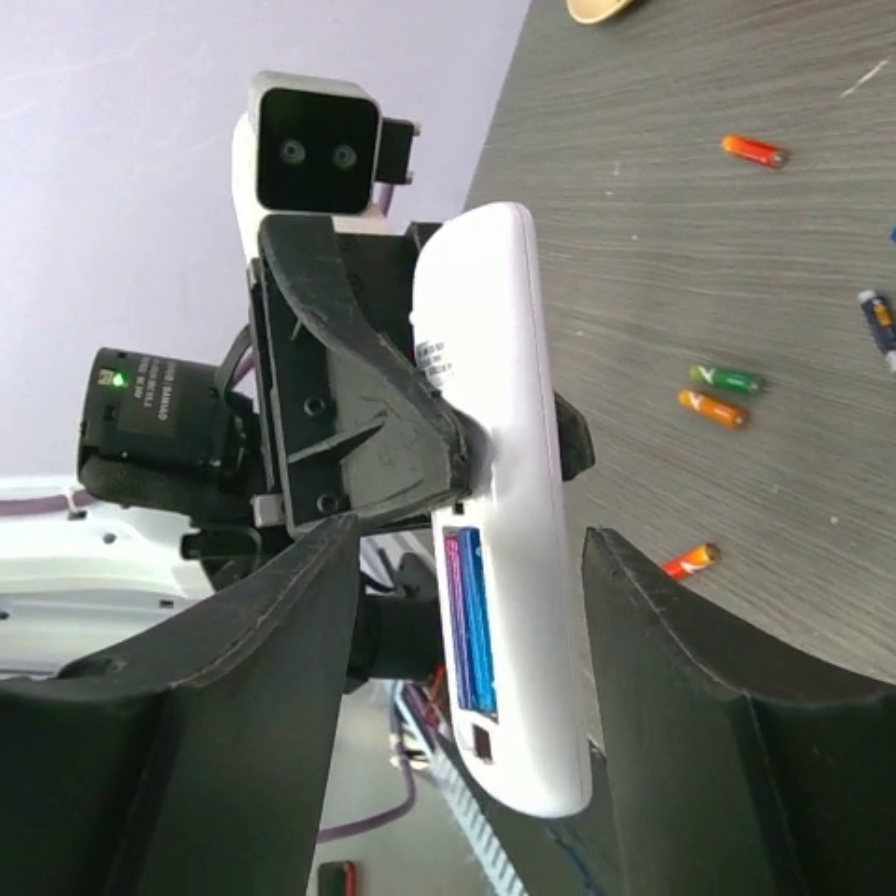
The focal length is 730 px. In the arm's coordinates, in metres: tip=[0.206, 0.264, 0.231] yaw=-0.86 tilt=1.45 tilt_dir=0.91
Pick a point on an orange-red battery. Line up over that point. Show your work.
Orange-red battery: pixel (743, 148)
Going straight down, the gripper lands at: (531, 549)
Gap right in the picture ≈ -0.040 m, after correcting for the viewing angle (in raw pixels, the point is right of the landing spot)
Gap up in the picture ≈ 0.268 m
Picture right, in the arm's axes = (cos(yaw), sin(yaw)) = (cos(-0.86), sin(-0.86)) = (0.652, -0.758)
Picture up, in the arm's axes = (-sin(yaw), cos(yaw)) = (0.758, 0.652)
Move = gap right × picture right + gap up × picture up = -0.040 × (0.652, -0.758) + 0.268 × (0.758, 0.652) = (0.177, 0.205) m
New position = tip + move = (0.206, 0.264) + (0.177, 0.205) = (0.383, 0.469) m
Distance to move = √(0.177² + 0.205²) = 0.271 m
Lined up before moving (within 0.02 m)? 0.271 ≥ 0.02, so no
